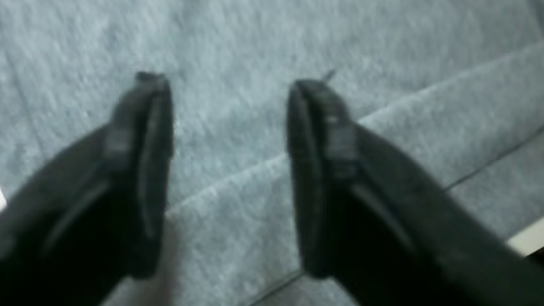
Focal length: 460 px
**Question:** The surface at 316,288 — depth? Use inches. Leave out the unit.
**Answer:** 9

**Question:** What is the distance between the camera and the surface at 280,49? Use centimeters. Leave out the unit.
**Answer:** 24

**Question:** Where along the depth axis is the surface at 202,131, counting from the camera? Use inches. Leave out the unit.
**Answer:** 9

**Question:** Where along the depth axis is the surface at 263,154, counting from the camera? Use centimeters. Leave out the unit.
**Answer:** 23

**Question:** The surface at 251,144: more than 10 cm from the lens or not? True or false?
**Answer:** True

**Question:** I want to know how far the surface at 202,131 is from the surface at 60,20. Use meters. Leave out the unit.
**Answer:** 0.08

